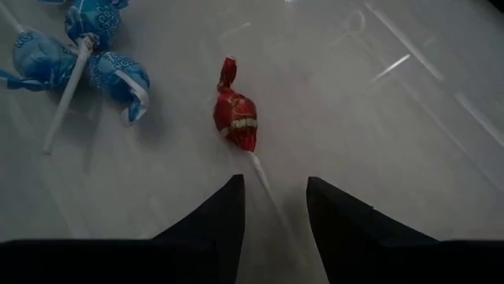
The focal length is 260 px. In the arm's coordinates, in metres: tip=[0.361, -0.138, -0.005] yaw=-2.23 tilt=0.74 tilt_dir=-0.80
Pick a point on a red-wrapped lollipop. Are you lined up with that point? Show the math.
Red-wrapped lollipop: pixel (235, 118)
Spot straight below the gripper: (276, 188)
Gap right in the picture ≈ -0.020 m
Gap up in the picture ≈ 0.025 m
Picture right, in the arm's axes = (cos(yaw), sin(yaw)) = (cos(-2.23), sin(-2.23)) = (-0.612, -0.790)
Picture up, in the arm's axes = (-sin(yaw), cos(yaw)) = (0.790, -0.612)
Move = gap right * picture right + gap up * picture up = -0.020 * (-0.612, -0.790) + 0.025 * (0.790, -0.612) = (0.032, 0.001) m
Target = tip + move = (0.361, -0.138) + (0.032, 0.001) = (0.393, -0.137) m
Distance to move = sqrt(0.032^2 + 0.001^2) = 0.032 m
Lined up (within 0.02 m)? 0.032 >= 0.02, so no
